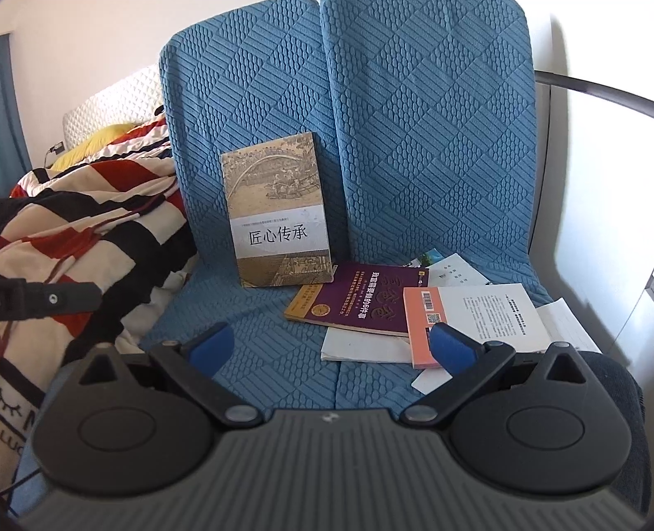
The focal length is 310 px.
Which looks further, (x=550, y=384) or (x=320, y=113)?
(x=320, y=113)

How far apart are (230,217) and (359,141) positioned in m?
0.276

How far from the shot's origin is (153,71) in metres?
1.193

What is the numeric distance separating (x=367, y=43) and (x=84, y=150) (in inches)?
65.91

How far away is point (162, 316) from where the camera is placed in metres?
0.522

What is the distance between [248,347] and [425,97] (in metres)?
0.485

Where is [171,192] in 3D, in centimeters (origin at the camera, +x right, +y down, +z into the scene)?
(-35.7, -16.6, 62.3)

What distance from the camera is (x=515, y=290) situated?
0.429 meters

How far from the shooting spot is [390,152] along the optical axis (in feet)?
1.563

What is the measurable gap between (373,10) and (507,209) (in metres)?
0.423

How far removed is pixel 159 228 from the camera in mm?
557

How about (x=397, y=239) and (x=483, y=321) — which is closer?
(x=483, y=321)

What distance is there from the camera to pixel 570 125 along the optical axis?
388 millimetres

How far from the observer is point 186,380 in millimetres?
69

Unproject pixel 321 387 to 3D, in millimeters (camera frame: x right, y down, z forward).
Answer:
(-7, 156, 367)

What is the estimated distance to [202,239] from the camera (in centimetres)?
64.4

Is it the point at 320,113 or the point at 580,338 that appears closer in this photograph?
the point at 580,338

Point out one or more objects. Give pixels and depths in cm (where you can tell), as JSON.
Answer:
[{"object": "purple book", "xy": [364, 300], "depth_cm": 48.3}, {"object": "painted bridge cover", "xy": [282, 212], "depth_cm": 52.2}, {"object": "pink-edged white book", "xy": [472, 323], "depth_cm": 40.5}, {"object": "dark curved bar", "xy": [595, 86]}]
